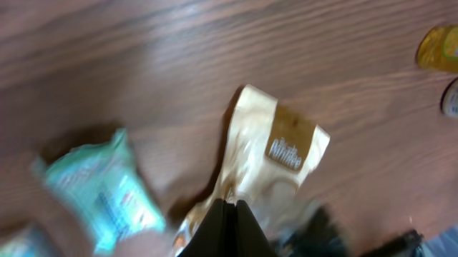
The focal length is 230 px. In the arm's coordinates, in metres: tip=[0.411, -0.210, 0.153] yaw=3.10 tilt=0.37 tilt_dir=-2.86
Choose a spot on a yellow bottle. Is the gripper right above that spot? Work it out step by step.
Yellow bottle: at (438, 50)
Where the gripper would land: (175, 111)
Offset right in the image ≈ 0.342 m
Offset up in the image ≈ 0.063 m
Image right, in the arm's axes = (cos(yaw), sin(yaw)) = (cos(3.10), sin(3.10)) = (-0.999, 0.042)
Image up, in the arm's axes = (-sin(yaw), cos(yaw)) = (-0.042, -0.999)
Move = offset right × image right + offset up × image up = 0.342 × (-0.999, 0.042) + 0.063 × (-0.042, -0.999) = (-0.344, -0.049) m
Goal = tip + move = (0.411, -0.210) + (-0.344, -0.049) = (0.067, -0.259) m
Distance to move = √((-0.344)² + (-0.049)²) = 0.347 m
Lined up (within 0.02 m)? 0.347 ≥ 0.02, so no
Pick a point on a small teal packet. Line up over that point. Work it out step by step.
Small teal packet: at (91, 178)
Where the gripper would land: (175, 111)
Offset right in the image ≈ -0.081 m
Offset up in the image ≈ -0.050 m
Image right, in the arm's axes = (cos(yaw), sin(yaw)) = (cos(3.10), sin(3.10)) = (-0.999, 0.042)
Image up, in the arm's axes = (-sin(yaw), cos(yaw)) = (-0.042, -0.999)
Move = offset right × image right + offset up × image up = -0.081 × (-0.999, 0.042) + (-0.050) × (-0.042, -0.999) = (0.083, 0.047) m
Goal = tip + move = (0.411, -0.210) + (0.083, 0.047) = (0.494, -0.163) m
Distance to move = √(0.083² + 0.047²) = 0.095 m
Lined up before the move (within 0.02 m)? 0.095 ≥ 0.02, so no
